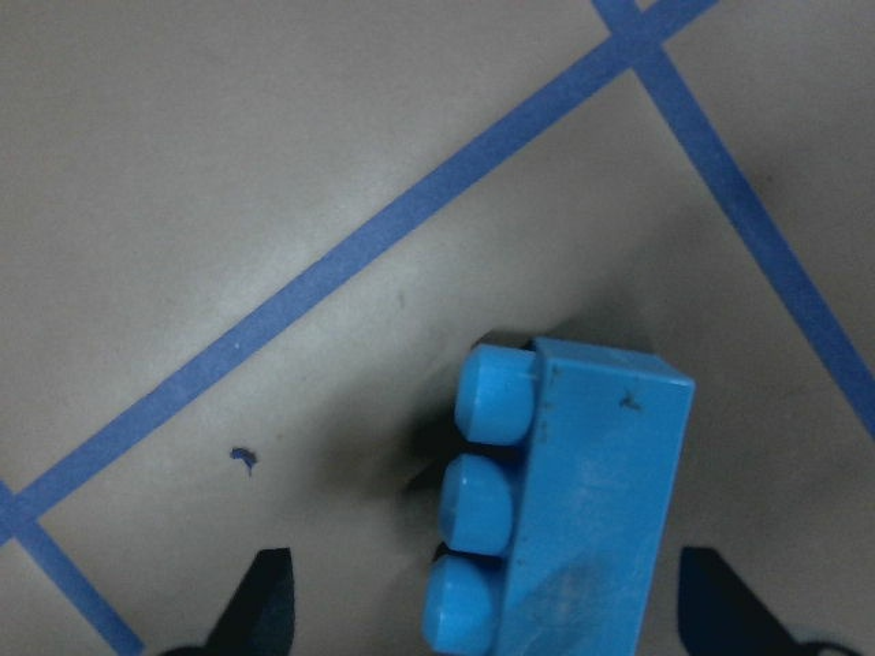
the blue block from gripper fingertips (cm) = 2
